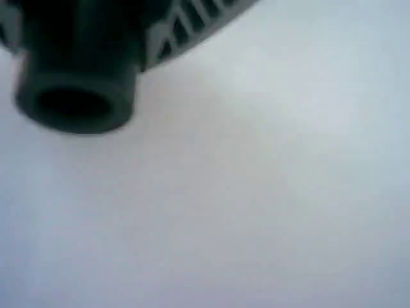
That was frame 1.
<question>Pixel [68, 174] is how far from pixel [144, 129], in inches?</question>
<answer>Roughly 2.1 inches.</answer>
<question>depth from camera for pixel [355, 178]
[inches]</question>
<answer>6.2 inches, roughly.</answer>
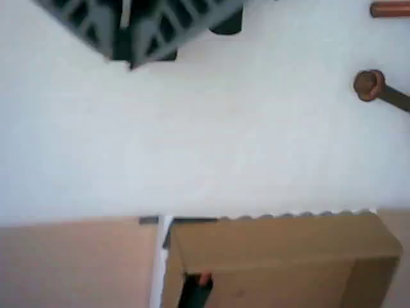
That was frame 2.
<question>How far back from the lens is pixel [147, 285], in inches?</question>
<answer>7.7 inches.</answer>
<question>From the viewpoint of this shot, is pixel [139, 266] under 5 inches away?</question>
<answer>no</answer>
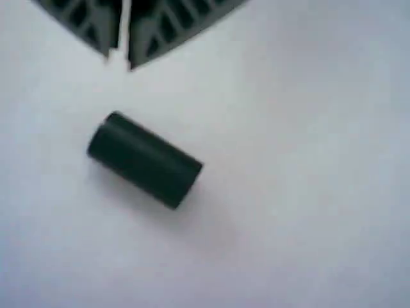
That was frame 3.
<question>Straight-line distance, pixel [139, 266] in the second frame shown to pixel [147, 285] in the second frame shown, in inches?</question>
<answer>They're about 0.6 inches apart.</answer>
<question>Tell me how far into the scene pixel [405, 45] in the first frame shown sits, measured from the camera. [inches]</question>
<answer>Approximately 5.2 inches.</answer>
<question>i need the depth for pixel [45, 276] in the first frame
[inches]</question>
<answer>7.7 inches from the camera.</answer>
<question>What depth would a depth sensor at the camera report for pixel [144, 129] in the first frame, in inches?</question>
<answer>I'd say 6.1 inches.</answer>
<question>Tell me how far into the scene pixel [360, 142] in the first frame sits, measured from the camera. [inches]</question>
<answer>It's 5.9 inches away.</answer>
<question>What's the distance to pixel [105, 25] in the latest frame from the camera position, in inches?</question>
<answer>2.9 inches.</answer>
